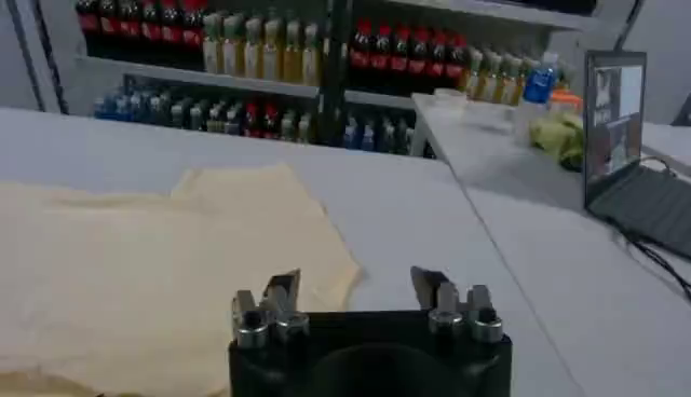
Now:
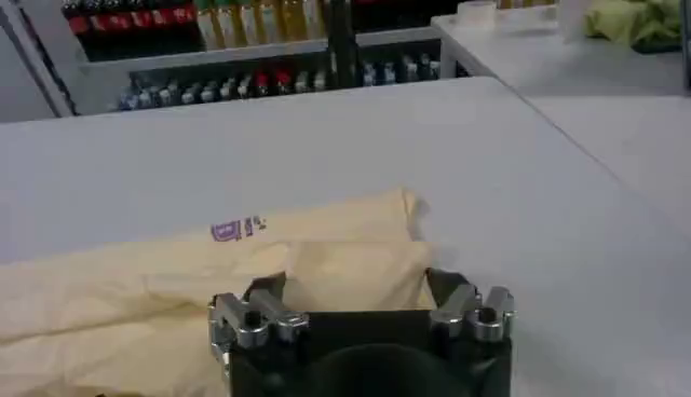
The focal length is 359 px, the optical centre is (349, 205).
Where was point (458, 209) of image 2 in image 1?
[387, 273]
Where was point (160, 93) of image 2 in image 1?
[151, 99]
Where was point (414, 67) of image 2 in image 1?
[391, 130]
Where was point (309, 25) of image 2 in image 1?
[305, 72]
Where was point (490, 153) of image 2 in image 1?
[425, 231]
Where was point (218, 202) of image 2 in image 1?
[195, 228]
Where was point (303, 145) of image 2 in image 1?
[277, 191]
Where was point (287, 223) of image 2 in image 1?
[250, 258]
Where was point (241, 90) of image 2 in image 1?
[229, 114]
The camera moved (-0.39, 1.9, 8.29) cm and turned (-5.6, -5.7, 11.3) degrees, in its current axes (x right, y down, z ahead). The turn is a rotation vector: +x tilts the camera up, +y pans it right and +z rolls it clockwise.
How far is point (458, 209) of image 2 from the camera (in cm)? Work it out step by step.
Match in image 1: (387, 273)
Lens distortion: small
Without the rotation = (387, 273) rotated by (5.6, 5.7, -11.3) degrees = (432, 226)
Disparity in x = 432 - 458 = -26 px
Pixels from centre = 432 - 349 = 83 px
Depth = (focal length × move right - pixels from centre × move ahead) / disparity = (359 × (-0.39) - 83 × 8.29) / (-26) = (-140.01 - 688.07) / (-26) = -828.08 / (-26) = 31.8 cm
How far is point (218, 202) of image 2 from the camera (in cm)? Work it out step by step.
Match in image 1: (195, 228)
Lens distortion: small
Without the rotation = (195, 228) rotated by (5.6, 5.7, -11.3) degrees = (240, 218)
Disparity in x = 240 - 218 = 22 px
Pixels from centre = 240 - 349 = -109 px
Depth = (focal length × move right - pixels from centre × move ahead) / disparity = (359 × (-0.39) - (-109) × 8.29) / 22 = (-140.01 - (-903.61)) / 22 = 763.6 / 22 = 34.7 cm
